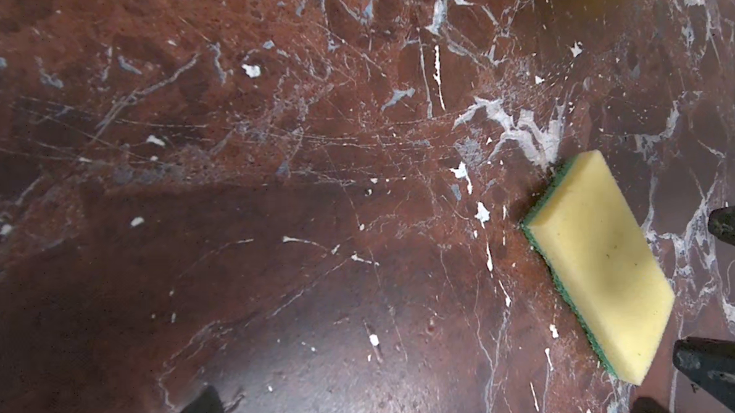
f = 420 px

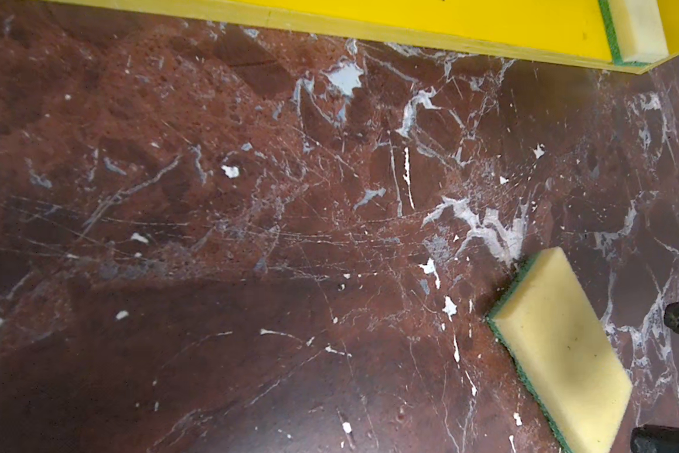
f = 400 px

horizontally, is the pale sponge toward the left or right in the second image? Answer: right
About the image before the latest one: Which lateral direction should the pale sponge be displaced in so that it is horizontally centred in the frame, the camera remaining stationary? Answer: left
